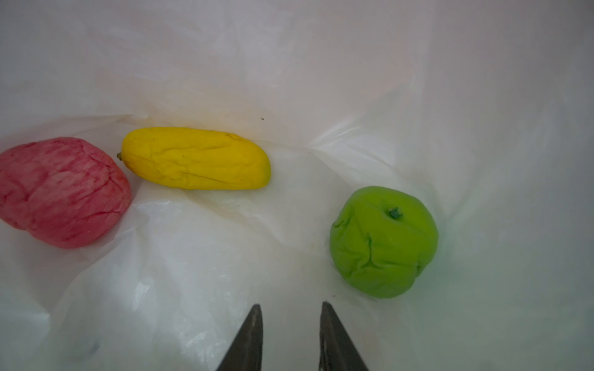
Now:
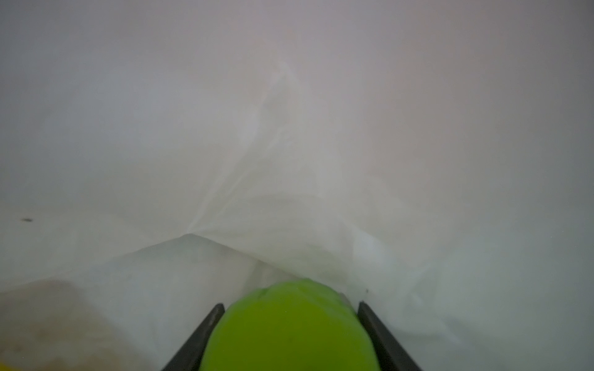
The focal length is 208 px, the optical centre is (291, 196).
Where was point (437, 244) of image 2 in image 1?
hidden
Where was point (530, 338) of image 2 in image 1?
[409, 312]
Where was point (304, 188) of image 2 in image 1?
[294, 186]
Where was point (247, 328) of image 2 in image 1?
moved
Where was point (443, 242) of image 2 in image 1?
hidden
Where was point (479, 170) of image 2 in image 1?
hidden
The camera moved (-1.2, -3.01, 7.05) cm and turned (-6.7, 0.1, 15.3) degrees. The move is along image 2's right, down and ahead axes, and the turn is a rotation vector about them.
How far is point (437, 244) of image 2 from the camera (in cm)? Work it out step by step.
In image 1: hidden, so can't triangulate
Depth ~ 13.2 cm
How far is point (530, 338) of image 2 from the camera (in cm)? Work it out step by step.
In image 1: (409, 312)
Lens distortion: small, but non-square pixels can throw off triangulation
Depth ~ 11.1 cm
